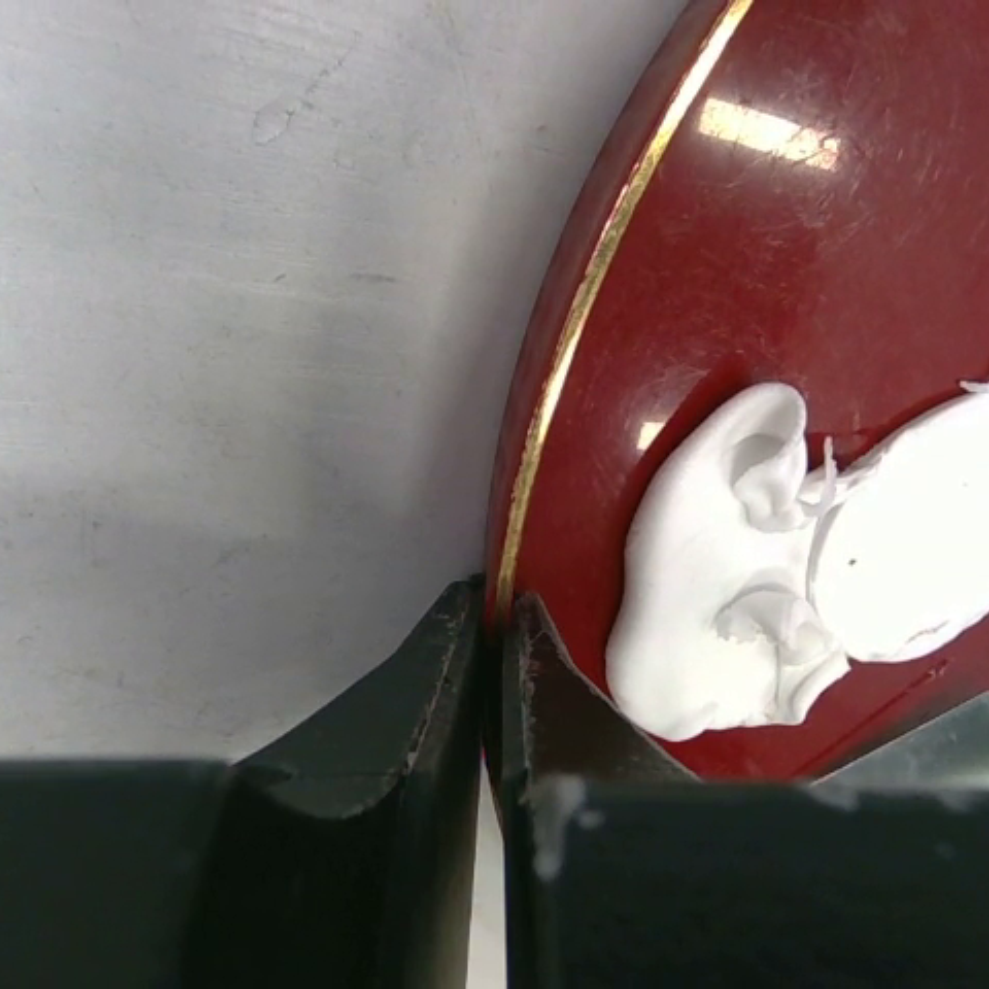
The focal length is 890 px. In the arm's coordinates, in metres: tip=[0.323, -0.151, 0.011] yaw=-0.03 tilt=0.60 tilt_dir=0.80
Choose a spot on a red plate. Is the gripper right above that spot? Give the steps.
Red plate: pixel (862, 159)
Spot straight below the gripper: (491, 600)
Offset right in the image ~ 0.060 m
Offset up in the image ~ 0.068 m
Image right, in the arm's axes = (cos(yaw), sin(yaw)) = (cos(-0.03), sin(-0.03)) = (1.000, -0.030)
Image up, in the arm's axes = (-sin(yaw), cos(yaw)) = (0.030, 1.000)
Move = offset right * image right + offset up * image up = 0.060 * (1.000, -0.030) + 0.068 * (0.030, 1.000) = (0.062, 0.066) m
Goal = tip + move = (0.323, -0.151) + (0.062, 0.066) = (0.385, -0.085) m
Length of the move = sqrt(0.062**2 + 0.066**2) = 0.091 m
Lined up (within 0.02 m)? 0.091 >= 0.02, so no
